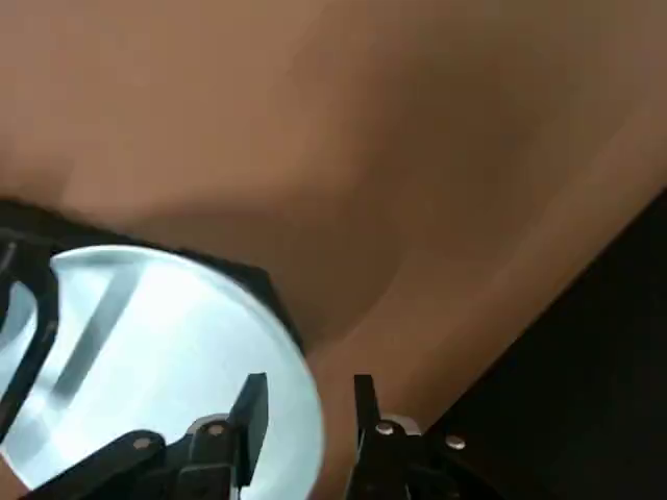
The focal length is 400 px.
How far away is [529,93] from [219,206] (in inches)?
9.87

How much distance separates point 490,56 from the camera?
0.274 metres

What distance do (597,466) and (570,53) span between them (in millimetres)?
467

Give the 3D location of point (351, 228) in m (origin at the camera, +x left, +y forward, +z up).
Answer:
(-0.013, 0.308, 0.018)

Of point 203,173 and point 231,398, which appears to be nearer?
point 203,173

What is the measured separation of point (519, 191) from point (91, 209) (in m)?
0.348

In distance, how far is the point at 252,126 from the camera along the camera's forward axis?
8.95 inches

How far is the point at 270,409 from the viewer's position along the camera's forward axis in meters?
0.244

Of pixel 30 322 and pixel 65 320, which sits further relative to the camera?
pixel 65 320

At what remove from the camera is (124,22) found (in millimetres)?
175

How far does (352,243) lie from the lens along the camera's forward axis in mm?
317

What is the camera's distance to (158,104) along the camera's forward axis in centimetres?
19.9

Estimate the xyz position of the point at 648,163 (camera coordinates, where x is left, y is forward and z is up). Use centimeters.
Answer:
(-36.3, 46.2, 10.3)

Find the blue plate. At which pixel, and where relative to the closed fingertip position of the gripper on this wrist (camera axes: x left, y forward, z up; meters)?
[156,354], offset (0.097, 0.083, -0.007)

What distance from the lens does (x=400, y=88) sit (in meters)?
0.256

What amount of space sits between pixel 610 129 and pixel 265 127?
0.349 meters

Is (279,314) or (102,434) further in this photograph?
(279,314)

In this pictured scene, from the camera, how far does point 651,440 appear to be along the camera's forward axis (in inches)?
18.00
